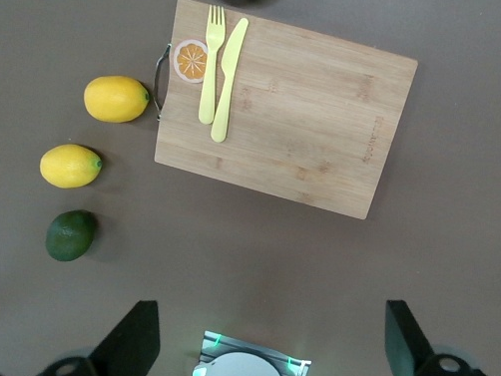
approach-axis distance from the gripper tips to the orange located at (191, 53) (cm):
38
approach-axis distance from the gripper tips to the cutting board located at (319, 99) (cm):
38
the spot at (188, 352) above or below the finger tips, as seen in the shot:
below
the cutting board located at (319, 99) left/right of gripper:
right
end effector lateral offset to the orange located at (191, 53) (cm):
14 to the left
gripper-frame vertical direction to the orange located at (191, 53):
up
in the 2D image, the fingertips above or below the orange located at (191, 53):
below
